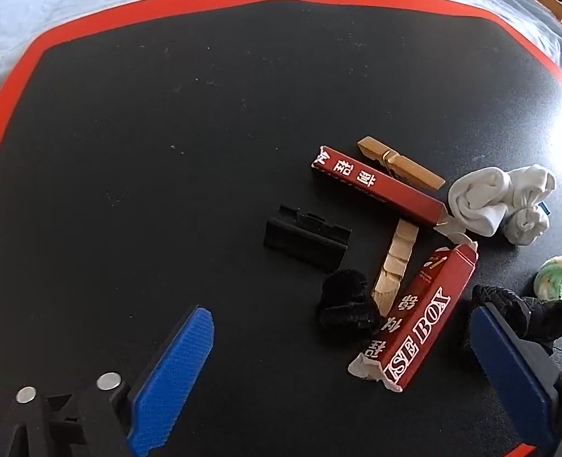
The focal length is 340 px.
> Need depth of the surface at (352, 4) from the camera.
338 millimetres, roughly.
> Checking: how far is the surface at (238, 339) from the surface at (243, 275)?
Around 31 millimetres, point to point.
> Judging by depth only, is the surface at (167, 324) nearer to the viewer than the surface at (550, 124)?
yes
> the depth at the surface at (243, 275)?
It's 164 millimetres away.
> the depth at the surface at (532, 103)?
Maybe 266 millimetres.
> Along the viewing direction, how far away is the surface at (159, 328)?
Estimated at 149 millimetres.
